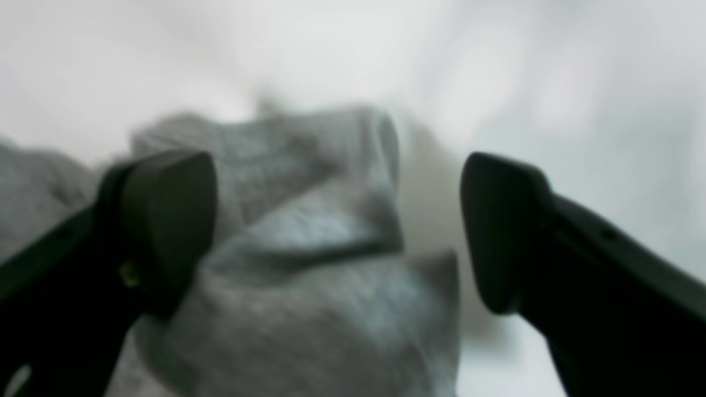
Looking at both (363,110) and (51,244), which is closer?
(51,244)

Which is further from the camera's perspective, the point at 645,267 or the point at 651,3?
the point at 651,3

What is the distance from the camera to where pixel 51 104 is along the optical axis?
0.164 meters

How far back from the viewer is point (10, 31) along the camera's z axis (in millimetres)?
169

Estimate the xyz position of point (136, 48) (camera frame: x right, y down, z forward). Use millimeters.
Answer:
(-94, -65, 162)

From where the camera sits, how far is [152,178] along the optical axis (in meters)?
0.073

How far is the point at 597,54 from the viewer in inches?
5.54

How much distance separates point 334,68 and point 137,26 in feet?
0.297

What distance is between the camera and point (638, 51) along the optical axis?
0.139 metres

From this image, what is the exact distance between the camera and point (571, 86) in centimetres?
14.0

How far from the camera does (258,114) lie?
5.96 inches

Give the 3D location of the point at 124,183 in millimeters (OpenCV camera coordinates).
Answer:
(-44, -3, 72)

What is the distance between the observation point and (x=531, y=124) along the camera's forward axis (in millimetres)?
141

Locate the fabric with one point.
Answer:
(320, 297)

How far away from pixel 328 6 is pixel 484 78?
68mm

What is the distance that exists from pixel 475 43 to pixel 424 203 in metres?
0.064

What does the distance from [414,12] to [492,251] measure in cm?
10.7
